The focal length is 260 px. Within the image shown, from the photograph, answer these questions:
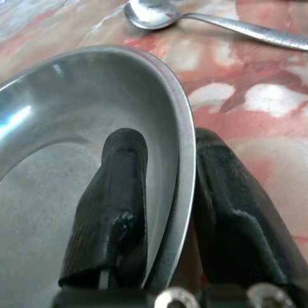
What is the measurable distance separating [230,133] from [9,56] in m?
0.34

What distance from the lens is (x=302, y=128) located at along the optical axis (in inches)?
4.57

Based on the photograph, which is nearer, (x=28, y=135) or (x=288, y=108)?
(x=288, y=108)

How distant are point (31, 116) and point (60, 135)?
0.03m

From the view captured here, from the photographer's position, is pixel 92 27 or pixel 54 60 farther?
pixel 92 27

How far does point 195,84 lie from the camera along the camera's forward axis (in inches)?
6.26

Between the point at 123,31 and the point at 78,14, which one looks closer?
the point at 123,31

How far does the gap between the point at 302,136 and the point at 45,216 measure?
0.13 m

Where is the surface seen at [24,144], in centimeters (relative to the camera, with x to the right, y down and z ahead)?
(-9.0, -0.6, 17.8)

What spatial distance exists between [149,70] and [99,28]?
18.9 centimetres

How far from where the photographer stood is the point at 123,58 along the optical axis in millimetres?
139

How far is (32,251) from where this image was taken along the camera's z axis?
12.5cm

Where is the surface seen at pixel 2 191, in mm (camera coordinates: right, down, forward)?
(-96, 24, 163)

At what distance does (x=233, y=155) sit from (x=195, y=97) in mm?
74

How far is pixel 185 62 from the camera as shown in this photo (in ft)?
0.58

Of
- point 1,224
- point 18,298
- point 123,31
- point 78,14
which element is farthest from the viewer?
point 78,14

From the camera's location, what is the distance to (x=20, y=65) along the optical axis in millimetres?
302

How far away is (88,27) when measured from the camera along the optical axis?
294 mm

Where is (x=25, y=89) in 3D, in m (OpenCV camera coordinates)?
(-0.088, -0.044, 0.175)

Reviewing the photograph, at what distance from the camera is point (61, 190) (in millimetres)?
143

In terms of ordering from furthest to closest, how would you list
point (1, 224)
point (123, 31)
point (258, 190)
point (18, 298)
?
point (123, 31) → point (1, 224) → point (18, 298) → point (258, 190)

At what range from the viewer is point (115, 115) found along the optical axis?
0.16m

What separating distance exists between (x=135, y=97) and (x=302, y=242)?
0.349 ft
